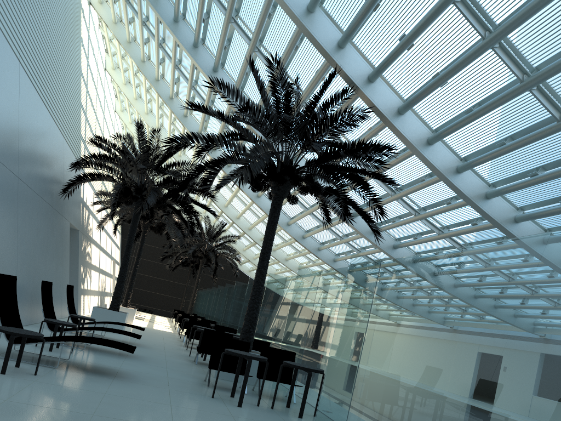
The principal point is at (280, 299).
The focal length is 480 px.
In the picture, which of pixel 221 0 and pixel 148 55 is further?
pixel 148 55

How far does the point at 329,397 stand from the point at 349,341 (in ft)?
2.95

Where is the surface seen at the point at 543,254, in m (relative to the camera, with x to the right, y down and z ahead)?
(2.33, -0.40, 4.24)

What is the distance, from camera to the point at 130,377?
7.52 meters

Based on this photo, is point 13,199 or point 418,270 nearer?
point 418,270

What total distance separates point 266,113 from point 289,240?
659 inches

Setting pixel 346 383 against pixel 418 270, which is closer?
pixel 418 270

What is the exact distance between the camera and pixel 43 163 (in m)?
12.6

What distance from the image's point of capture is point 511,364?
4.30 m

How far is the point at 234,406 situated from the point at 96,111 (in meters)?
20.7

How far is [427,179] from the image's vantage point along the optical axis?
12514 mm

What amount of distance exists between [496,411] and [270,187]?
297 inches

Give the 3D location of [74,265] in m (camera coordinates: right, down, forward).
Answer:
(-7.94, -1.30, 18.38)

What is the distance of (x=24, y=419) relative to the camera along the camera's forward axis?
13.8 feet

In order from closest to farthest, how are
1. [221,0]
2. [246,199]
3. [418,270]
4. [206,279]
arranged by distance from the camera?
[418,270] → [221,0] → [246,199] → [206,279]

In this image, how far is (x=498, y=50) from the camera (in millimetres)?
7858

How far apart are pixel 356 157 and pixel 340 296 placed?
357 cm

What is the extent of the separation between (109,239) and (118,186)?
55.0 ft

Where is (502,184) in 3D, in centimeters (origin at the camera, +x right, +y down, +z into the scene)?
(515, -267, 1108)

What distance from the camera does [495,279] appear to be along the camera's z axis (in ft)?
15.7

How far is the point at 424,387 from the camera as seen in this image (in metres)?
5.52

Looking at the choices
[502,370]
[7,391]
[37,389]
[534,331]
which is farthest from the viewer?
[37,389]

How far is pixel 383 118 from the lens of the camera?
1065 cm
